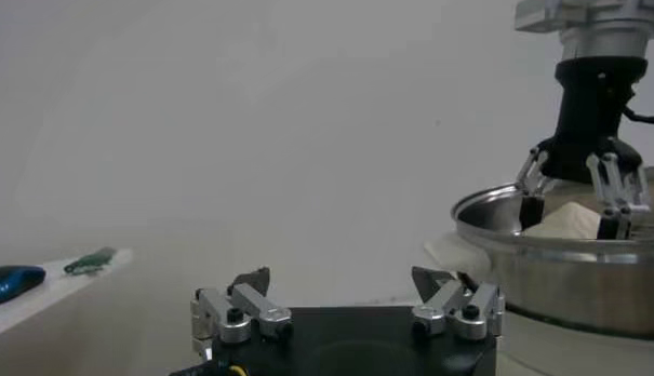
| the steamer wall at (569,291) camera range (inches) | 10.8 |
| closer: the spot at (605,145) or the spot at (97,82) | spot at (605,145) |
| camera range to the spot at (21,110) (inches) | 24.8 |
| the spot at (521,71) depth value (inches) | 25.1 |
